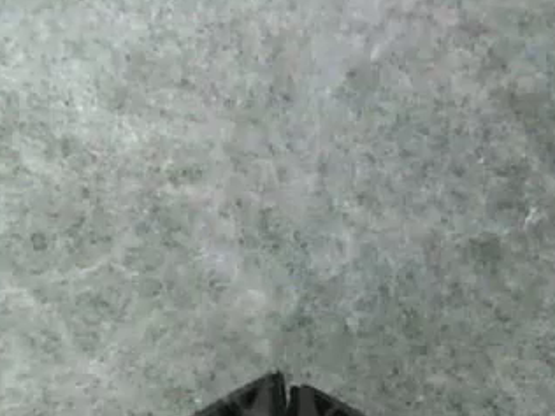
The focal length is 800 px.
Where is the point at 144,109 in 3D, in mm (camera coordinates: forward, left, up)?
(139, 22, 17)

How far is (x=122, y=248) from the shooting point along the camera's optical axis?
0.135 meters

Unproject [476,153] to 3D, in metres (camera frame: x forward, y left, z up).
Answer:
(0.138, -0.035, 0.009)

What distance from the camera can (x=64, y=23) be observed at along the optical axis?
14.2 cm

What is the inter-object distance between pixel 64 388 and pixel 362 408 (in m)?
0.049

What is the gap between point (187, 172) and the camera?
137mm

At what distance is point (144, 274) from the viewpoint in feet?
0.439

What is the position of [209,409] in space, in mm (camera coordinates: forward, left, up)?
(114, 10, -29)

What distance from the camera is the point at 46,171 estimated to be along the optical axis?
13.7 cm

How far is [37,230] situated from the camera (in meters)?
0.135

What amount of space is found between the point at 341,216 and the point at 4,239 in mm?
56

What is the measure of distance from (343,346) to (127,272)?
3.8 centimetres

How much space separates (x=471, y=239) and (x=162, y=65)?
61 millimetres

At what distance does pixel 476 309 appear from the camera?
5.25 inches

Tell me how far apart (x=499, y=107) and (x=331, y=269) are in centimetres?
4.1

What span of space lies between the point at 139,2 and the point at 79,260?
4.6 centimetres

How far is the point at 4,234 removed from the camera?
135 mm

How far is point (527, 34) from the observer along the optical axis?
14.2 centimetres
